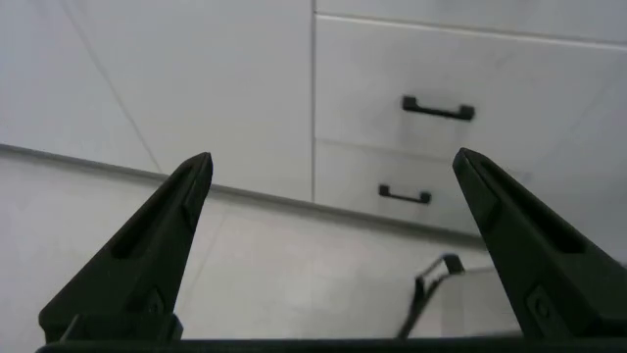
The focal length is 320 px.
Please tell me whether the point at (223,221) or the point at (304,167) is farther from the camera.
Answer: point at (223,221)
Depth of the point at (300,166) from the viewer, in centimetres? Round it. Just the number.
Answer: 63
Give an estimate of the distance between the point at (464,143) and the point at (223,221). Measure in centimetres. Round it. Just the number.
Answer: 57
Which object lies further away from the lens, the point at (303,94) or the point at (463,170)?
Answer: point at (303,94)
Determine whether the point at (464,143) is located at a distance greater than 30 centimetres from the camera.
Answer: Yes.
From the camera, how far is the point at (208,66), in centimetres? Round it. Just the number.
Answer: 50
